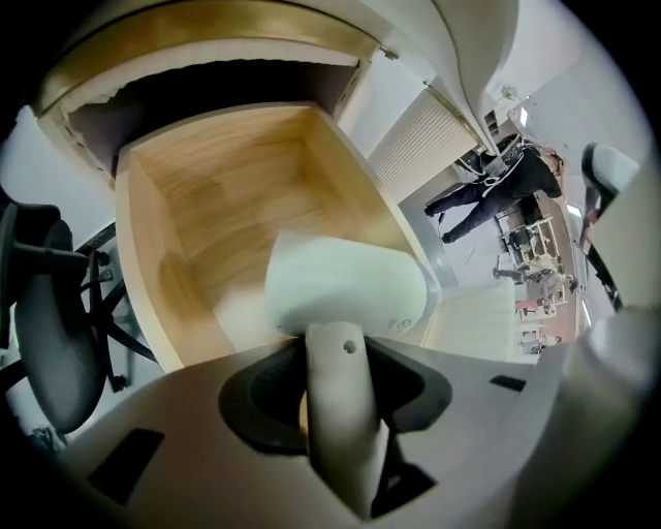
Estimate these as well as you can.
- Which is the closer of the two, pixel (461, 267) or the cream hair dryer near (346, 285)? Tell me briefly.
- Closer: the cream hair dryer near (346, 285)
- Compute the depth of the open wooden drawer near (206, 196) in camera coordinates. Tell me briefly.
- I'd say 6.9 in.
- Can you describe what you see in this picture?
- A white, hair-dryer-shaped object is held over an open, empty wooden drawer, with a black office chair on the left and people in a room in the background on the right.
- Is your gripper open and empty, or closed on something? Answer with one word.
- Closed
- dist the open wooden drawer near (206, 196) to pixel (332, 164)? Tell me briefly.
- approx 7.1 in
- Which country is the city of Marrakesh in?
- Morocco
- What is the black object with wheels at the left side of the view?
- It is a black office chair.
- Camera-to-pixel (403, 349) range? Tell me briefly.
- Roughly 2.8 in from the viewpoint.
